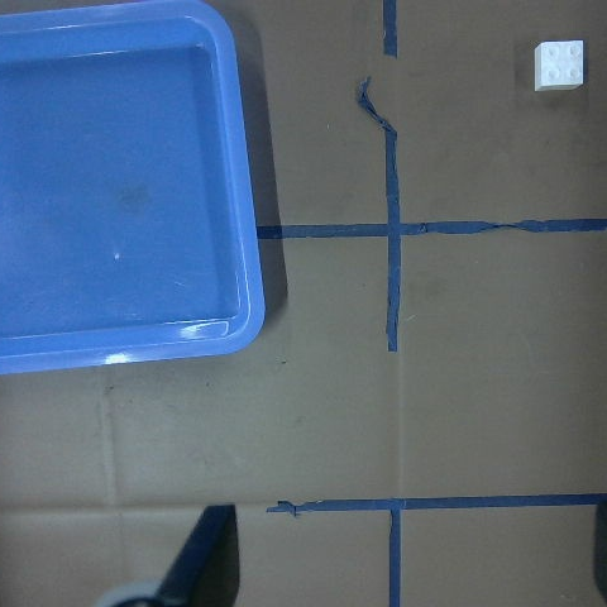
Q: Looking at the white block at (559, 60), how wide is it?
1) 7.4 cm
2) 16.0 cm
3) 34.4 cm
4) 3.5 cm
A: 4) 3.5 cm
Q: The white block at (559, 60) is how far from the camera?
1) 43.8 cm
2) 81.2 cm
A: 1) 43.8 cm
